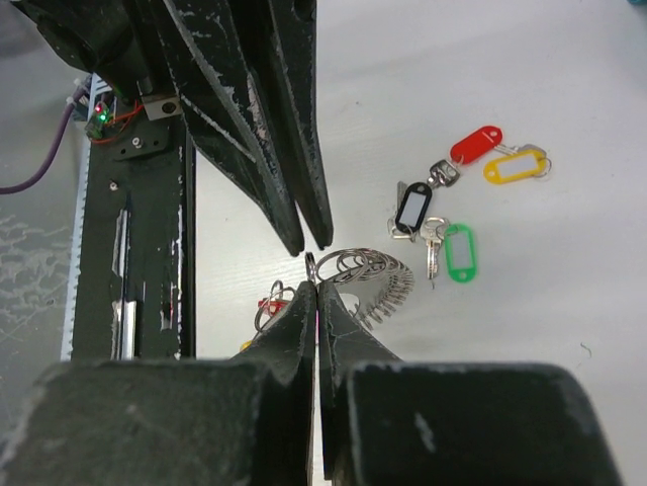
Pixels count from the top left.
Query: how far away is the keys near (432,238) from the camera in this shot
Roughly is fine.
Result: 33 cm
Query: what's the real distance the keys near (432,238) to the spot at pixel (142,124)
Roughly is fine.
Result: 33 cm
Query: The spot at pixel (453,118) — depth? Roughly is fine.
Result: 36 cm
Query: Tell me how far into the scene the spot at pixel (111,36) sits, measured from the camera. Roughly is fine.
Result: 35 cm
